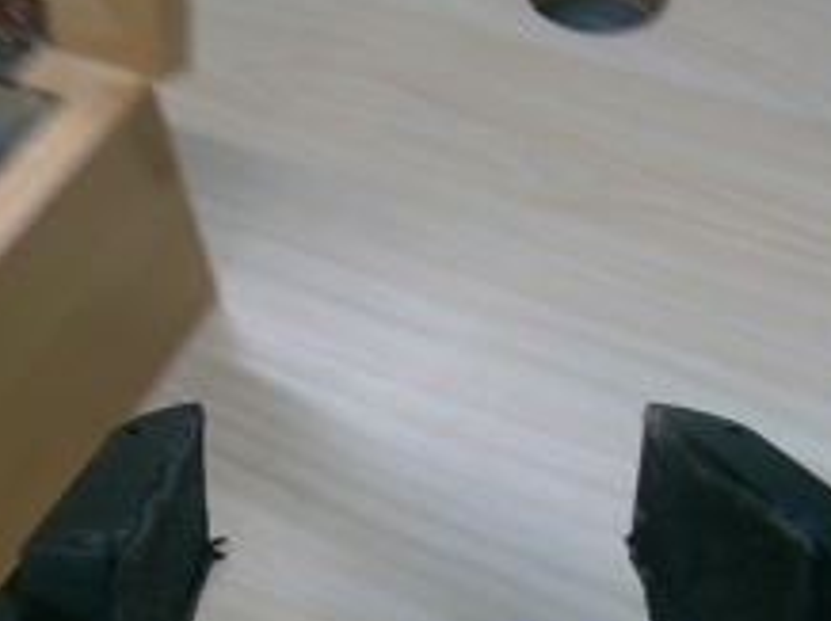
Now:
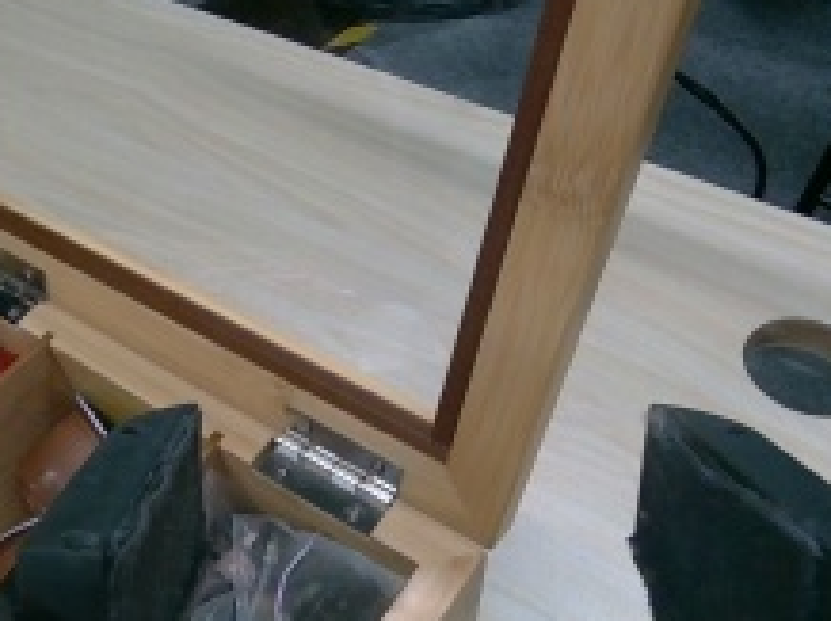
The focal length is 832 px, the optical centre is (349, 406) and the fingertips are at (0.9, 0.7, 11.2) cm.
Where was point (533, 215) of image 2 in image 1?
out of view
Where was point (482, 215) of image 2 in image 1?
out of view
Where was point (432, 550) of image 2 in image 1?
[88, 86]
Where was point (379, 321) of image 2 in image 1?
out of view
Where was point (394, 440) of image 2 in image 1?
out of view
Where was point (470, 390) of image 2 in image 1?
out of view
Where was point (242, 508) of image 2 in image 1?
out of view
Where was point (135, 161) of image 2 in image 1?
out of view
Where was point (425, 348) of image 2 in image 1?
out of view
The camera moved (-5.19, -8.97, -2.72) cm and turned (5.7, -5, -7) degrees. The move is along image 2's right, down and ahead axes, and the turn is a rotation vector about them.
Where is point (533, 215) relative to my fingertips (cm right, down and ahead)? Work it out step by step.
Match in image 1: out of view, so can't triangulate
Depth by eye ≈ 16.3 cm
Right of the camera = (x - centre x) · depth / focal length = (533 - 349) · 16.3 / 832 = 3.6 cm
Down from the camera = (y - centre y) · depth / focal length = (215 - 406) · 16.3 / 832 = -3.7 cm
Offset = (right, down, depth) - fingertips = (3.6, -3.7, 16.3) - (0.9, 0.7, 11.2) = (2.7, -4.4, 5.1) cm
If I closed now, would that point be between the fingertips? no
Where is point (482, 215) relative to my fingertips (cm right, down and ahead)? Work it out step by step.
Match in image 1: out of view, so can't triangulate
Depth by eye ≈ 18.3 cm
Right of the camera = (x - centre x) · depth / focal length = (482 - 349) · 18.3 / 832 = 2.9 cm
Down from the camera = (y - centre y) · depth / focal length = (215 - 406) · 18.3 / 832 = -4.2 cm
Offset = (right, down, depth) - fingertips = (2.9, -4.2, 18.3) - (0.9, 0.7, 11.2) = (2.0, -4.9, 7.1) cm
If I closed now, would that point be between the fingertips? no
